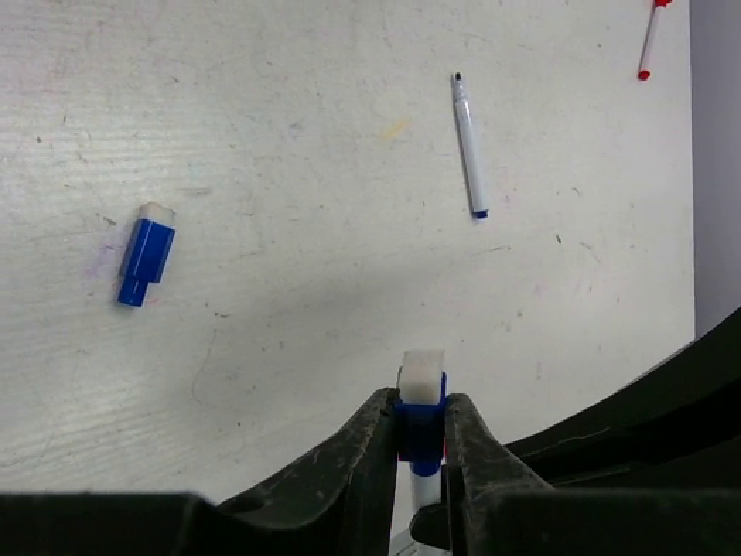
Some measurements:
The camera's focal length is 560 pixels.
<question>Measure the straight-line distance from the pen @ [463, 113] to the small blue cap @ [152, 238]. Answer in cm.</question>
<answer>20.1 cm</answer>
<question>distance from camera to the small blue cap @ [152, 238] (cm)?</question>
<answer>21.1 cm</answer>
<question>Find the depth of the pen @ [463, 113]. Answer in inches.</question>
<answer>13.2 in</answer>
